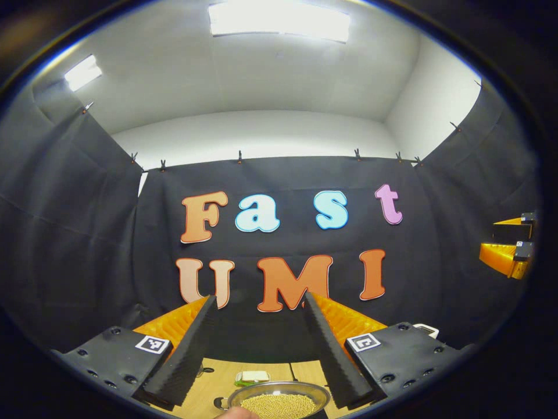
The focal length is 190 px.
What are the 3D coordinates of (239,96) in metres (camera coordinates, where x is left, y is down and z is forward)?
(0.459, -1.673, 1.921)

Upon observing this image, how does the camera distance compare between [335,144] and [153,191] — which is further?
[335,144]

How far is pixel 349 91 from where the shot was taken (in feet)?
5.64

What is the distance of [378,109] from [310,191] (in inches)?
86.03

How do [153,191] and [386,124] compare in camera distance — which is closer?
[153,191]

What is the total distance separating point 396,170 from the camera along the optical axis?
0.98 m

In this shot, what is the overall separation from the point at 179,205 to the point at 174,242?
0.756 feet

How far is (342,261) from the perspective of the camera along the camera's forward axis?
750 mm

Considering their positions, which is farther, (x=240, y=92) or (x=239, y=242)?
(x=240, y=92)

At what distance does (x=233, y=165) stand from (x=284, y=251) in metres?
0.64

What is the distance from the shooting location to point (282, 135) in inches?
78.23

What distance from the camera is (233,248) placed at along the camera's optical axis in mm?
780

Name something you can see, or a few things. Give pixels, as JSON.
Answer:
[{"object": "light wooden table", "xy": [218, 379]}]

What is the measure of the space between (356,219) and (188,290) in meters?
0.88

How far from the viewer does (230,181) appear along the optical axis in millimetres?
968

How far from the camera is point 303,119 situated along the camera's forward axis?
2.11 meters

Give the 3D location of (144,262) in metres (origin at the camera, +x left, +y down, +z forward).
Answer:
(0.651, 0.299, 0.690)

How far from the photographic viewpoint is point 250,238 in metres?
0.80
